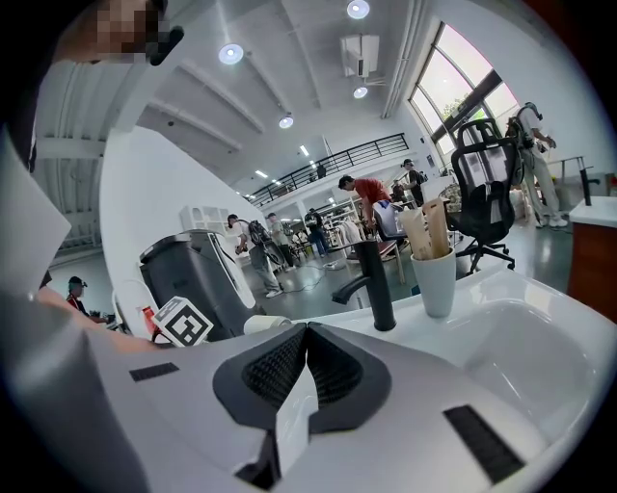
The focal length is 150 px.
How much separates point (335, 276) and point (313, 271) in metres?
0.799

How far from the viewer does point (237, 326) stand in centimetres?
94.8

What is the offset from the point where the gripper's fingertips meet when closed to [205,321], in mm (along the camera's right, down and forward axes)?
(-165, 68, 89)

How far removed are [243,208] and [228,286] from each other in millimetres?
2932

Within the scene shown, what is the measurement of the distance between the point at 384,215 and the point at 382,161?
498.3 centimetres

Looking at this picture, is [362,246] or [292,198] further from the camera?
[292,198]

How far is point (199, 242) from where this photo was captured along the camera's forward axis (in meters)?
0.905

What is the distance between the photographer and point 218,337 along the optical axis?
2.661 ft

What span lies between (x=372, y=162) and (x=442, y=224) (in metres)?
6.196

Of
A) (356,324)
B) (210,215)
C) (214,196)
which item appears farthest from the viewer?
(214,196)

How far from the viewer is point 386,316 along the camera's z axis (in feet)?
0.770

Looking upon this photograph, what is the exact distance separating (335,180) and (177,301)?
19.319 ft

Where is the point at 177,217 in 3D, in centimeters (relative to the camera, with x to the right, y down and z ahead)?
(-207.2, -48.8, 179.9)

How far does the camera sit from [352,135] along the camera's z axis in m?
5.229

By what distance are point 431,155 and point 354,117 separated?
3.382 m

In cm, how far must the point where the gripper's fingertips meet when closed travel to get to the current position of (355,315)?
26.3

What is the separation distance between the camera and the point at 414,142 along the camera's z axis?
4196mm

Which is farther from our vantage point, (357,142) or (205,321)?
(357,142)

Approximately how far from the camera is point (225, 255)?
1.156m

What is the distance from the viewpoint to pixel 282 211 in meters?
5.686

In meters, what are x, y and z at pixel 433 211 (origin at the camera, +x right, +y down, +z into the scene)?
(0.210, -0.062, 0.199)

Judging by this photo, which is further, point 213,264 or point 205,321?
point 213,264

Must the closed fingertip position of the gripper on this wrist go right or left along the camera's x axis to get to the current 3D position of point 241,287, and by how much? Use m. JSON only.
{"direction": "left", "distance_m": 0.601}

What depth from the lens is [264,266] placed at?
92.77 inches

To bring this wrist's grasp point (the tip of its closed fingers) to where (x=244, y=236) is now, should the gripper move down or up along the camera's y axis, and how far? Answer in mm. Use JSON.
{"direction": "up", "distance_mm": 242}

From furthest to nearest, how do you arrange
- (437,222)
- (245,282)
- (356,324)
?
(245,282), (356,324), (437,222)

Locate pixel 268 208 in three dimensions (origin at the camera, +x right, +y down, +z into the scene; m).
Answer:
(-1.670, -1.616, 5.681)
